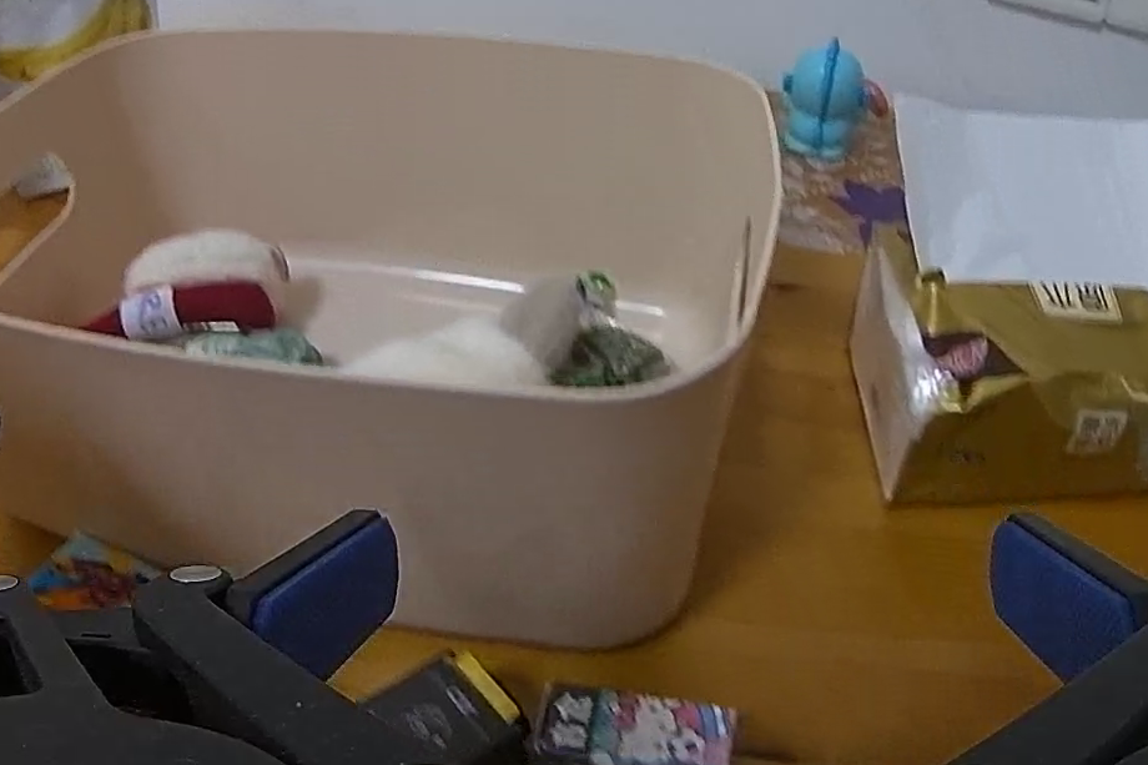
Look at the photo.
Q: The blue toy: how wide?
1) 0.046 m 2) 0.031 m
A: 1)
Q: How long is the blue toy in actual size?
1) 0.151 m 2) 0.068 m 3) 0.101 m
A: 2)
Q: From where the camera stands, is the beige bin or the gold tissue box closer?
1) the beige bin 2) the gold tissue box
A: 2)
